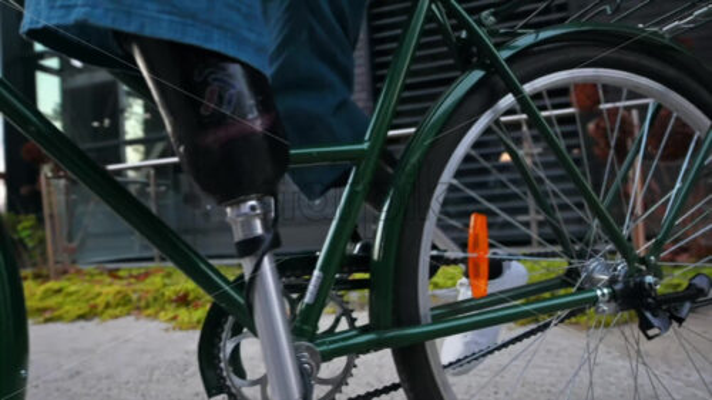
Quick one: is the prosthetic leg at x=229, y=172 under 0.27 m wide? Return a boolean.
true
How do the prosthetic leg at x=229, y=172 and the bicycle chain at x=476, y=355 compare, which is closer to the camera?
Going with the prosthetic leg.
